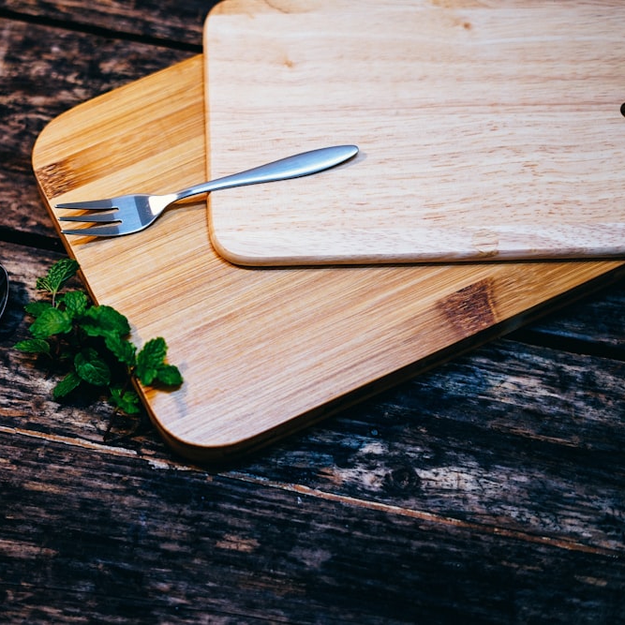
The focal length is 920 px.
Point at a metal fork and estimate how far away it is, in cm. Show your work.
Location: (154, 204)
Opposite edges: (64, 230), (356, 148)
Apparent span = sqrt((356 - 64)**2 + (230 - 148)**2) = 303 px
Real span ~ 13.9 cm
Distance = focal length * real span / apparent span = 920 * 13.9 / 303 = 42.2 cm
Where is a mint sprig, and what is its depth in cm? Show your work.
Location: (93, 343)
Opposite edges: (37, 287), (175, 386)
Apparent span = sqrt((175 - 37)**2 + (386 - 287)**2) = 170 px
Real span ~ 7.6 cm
Distance = focal length * real span / apparent span = 920 * 7.6 / 170 = 41.1 cm
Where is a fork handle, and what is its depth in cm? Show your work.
Location: (278, 170)
Opposite edges: (177, 196), (357, 149)
Apparent span = sqrt((357 - 177)**2 + (196 - 149)**2) = 186 px
Real span ~ 8.5 cm
Distance = focal length * real span / apparent span = 920 * 8.5 / 186 = 42.0 cm
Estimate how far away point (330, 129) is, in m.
0.431
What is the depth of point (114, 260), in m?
0.421
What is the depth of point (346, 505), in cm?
42.1
